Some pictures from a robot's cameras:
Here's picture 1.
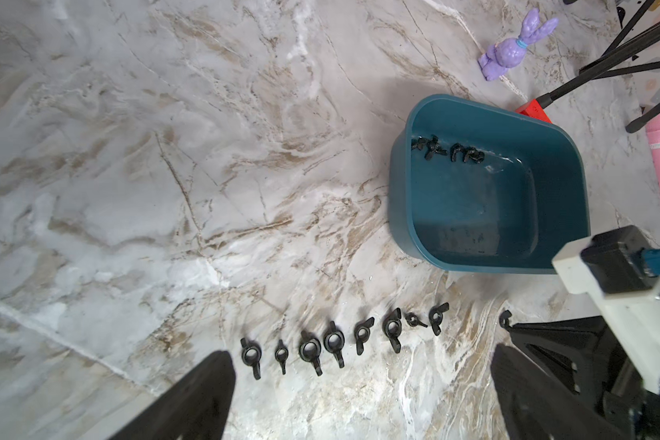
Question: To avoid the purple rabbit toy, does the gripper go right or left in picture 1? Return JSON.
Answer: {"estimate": "left"}

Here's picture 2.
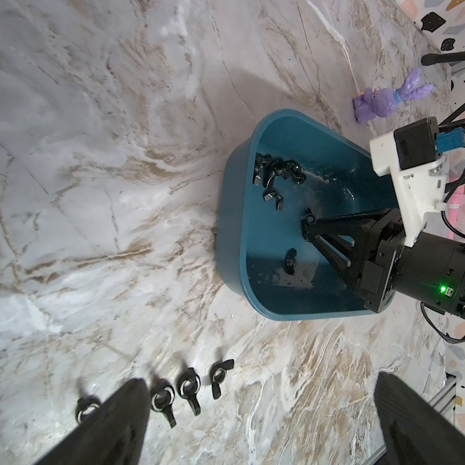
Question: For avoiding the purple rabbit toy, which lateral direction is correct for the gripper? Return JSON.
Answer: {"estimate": "left"}

